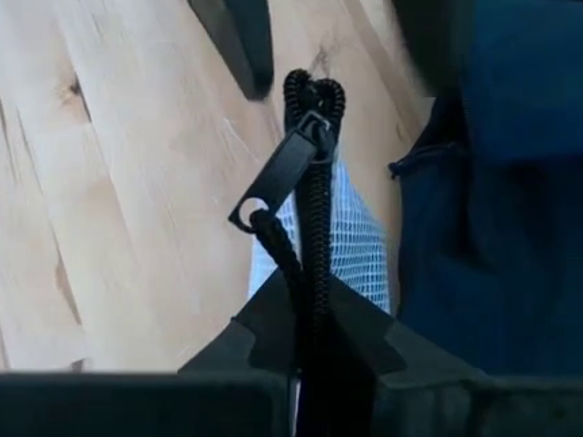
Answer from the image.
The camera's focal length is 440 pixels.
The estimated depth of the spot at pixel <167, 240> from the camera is 28.3 cm.
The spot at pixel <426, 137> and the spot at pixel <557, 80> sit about 9.4 cm from each other.
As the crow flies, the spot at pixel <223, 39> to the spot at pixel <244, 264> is 21.0 cm.
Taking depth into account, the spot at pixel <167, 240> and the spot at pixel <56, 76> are 14.0 cm apart.
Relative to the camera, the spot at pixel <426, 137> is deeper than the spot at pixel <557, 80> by 7.7 cm.
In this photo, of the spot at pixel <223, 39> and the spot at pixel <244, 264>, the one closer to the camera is the spot at pixel <223, 39>.
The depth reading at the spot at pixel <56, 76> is 29.1 cm.
